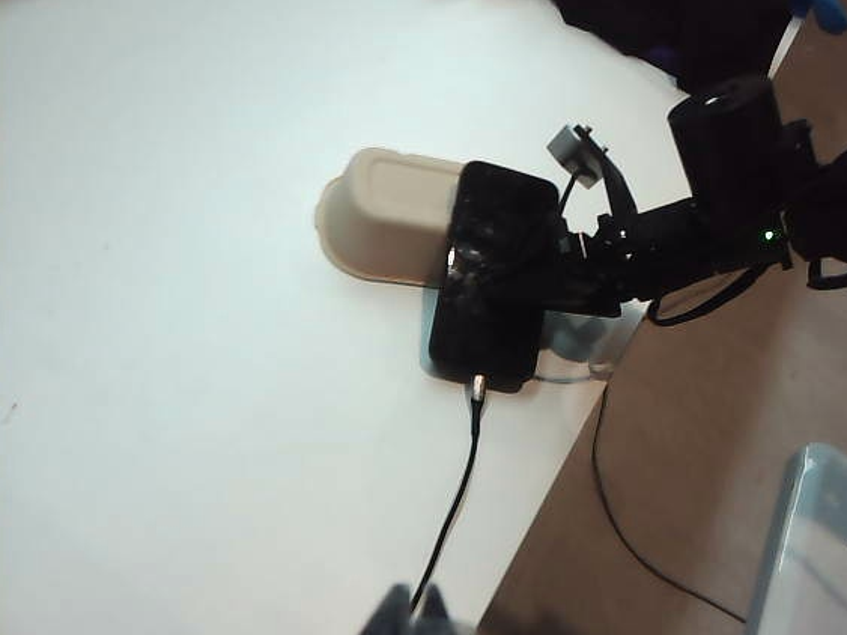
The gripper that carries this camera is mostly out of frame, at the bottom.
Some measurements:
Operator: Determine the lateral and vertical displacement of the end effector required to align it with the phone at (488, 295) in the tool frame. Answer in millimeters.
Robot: 10 mm right / 137 mm down
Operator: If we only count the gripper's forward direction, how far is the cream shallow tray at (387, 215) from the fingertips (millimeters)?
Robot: roughly 425 mm
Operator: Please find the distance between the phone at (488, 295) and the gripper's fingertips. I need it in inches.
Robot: roughly 16.2 in
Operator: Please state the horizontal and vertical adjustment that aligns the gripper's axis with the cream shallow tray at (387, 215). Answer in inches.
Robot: 2.6 in left / 3.5 in down
